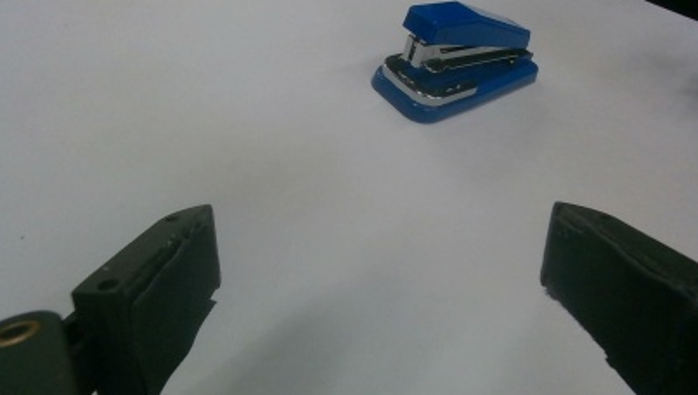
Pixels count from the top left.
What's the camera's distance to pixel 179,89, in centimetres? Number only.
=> 22.2
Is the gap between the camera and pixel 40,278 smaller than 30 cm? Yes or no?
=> Yes
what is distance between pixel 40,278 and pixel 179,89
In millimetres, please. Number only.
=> 128
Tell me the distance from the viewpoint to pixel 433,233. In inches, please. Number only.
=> 7.2
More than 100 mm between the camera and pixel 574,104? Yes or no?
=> Yes
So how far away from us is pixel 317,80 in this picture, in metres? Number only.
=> 0.252
